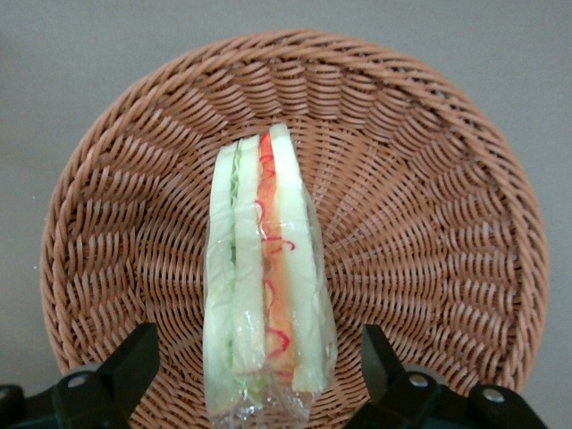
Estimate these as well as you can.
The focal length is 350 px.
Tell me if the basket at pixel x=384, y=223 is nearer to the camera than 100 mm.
no
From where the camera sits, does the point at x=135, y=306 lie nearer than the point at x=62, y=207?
no
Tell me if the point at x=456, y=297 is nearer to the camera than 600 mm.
yes
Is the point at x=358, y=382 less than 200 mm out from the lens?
no
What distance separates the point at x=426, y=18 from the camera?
233 mm
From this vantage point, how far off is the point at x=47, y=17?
237 mm
